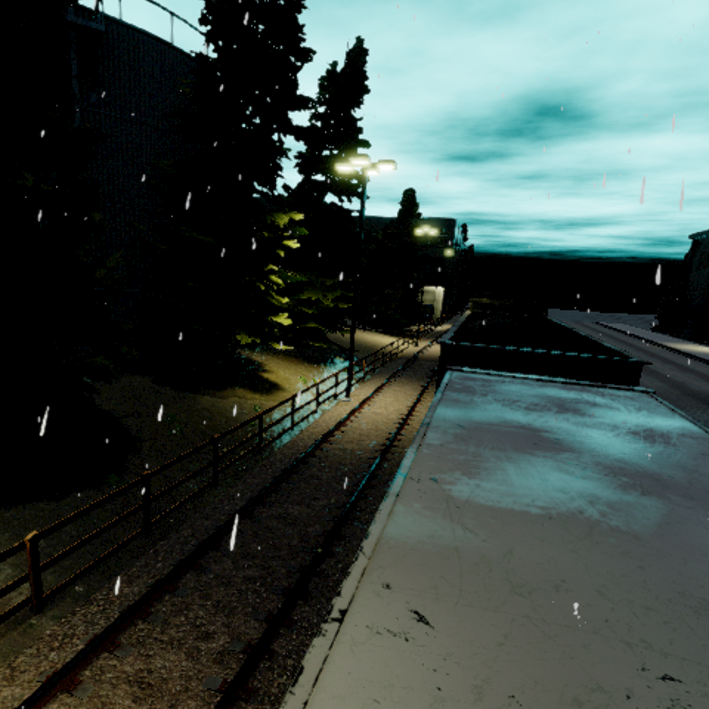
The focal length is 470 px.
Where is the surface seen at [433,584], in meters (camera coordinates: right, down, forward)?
(0.30, 0.89, 1.77)

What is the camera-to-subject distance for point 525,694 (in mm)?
1293

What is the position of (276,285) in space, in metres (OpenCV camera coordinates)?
(-3.38, -2.84, 20.41)

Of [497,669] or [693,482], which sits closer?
[497,669]

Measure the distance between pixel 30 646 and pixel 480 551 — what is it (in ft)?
24.0

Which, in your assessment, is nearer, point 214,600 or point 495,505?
point 495,505

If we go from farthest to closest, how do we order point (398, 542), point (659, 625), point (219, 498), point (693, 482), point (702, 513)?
1. point (219, 498)
2. point (693, 482)
3. point (702, 513)
4. point (398, 542)
5. point (659, 625)

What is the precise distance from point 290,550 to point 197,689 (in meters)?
3.47

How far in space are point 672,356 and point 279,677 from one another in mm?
56595

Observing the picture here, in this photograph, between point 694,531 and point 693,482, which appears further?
point 693,482

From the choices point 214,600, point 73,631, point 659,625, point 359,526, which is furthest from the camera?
point 359,526

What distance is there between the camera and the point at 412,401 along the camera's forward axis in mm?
22038

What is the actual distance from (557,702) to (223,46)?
72.6 feet

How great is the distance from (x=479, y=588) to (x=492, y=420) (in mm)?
2587

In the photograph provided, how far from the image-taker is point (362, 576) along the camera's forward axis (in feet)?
5.79

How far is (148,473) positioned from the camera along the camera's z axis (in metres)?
8.94

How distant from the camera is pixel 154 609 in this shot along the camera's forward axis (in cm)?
688

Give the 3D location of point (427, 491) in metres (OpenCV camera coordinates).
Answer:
(0.40, 0.78, 2.62)

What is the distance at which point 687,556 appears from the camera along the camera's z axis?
7.11ft

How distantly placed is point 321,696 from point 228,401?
54.0 ft

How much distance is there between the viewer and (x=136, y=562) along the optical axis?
8220mm

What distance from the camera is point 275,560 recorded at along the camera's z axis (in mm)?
8518

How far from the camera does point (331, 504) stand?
11.0 meters
